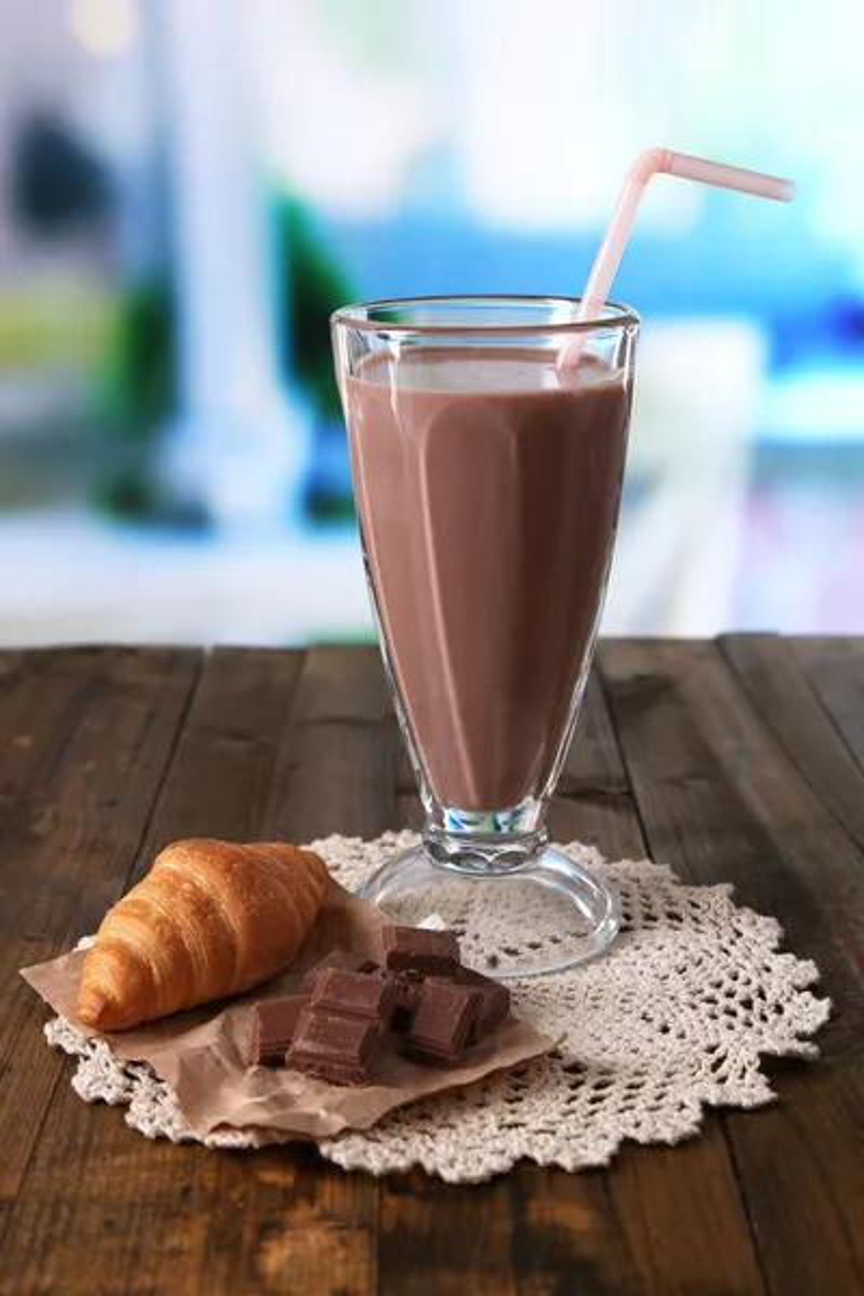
Query: Please report the distance between the lens and the pink drinking straw. Use a full sentence.
Result: The pink drinking straw sits 74.6cm from the camera.
Query: What's the camera depth reading for the tall glass? Use a full sentence.
Result: The camera depth at the tall glass is 74.9cm.
Query: I want to know how far the crochet doily located at (603, 1061) is from the camera. Use a full sentence.
Result: In this image, the depth of the crochet doily located at (603, 1061) is roughly 68.8cm.
Query: Is the broken chocolate piece located at (333, 1046) nearer than 110cm to the camera or not?
Result: yes
Query: distance camera the croissant
Use a full sentence.
Result: The croissant sits 70.5cm from the camera.
Query: Does pixel (668, 772) lie farther from the camera than pixel (603, 335)?
Result: yes
Query: What's the depth to pixel (387, 363)? Use a full sentence.
Result: From where the picture was taken, pixel (387, 363) is about 74.1cm away.
Query: Estimate the camera's range to pixel (400, 1053). Use a full sentence.
Result: The z-distance from the camera to pixel (400, 1053) is 68.3cm.
